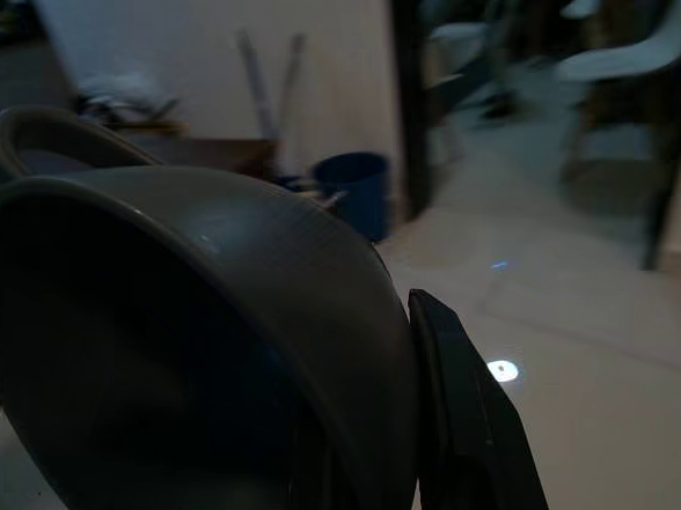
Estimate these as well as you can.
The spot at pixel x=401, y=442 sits 6.8 centimetres from the camera.
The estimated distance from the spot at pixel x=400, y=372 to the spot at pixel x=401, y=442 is 1.0 centimetres.
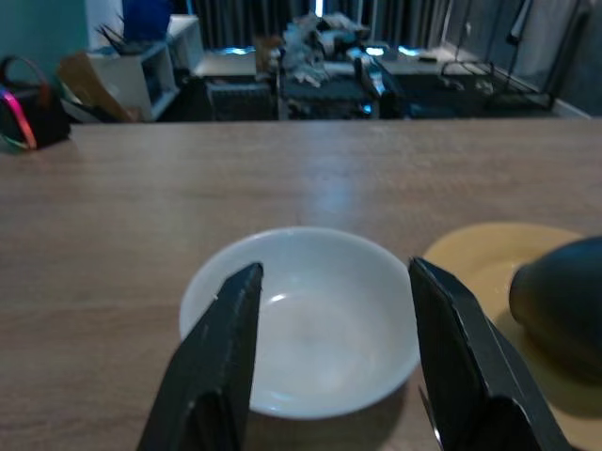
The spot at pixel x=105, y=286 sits 29.6 centimetres from the camera.
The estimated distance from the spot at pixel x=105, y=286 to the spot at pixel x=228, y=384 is 26.7 centimetres.
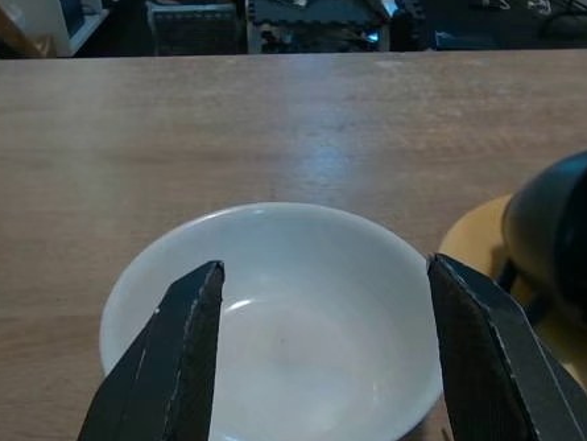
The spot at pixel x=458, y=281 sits 9.4 centimetres from the camera.
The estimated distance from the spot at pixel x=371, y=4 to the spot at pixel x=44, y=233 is 145.2 centimetres.
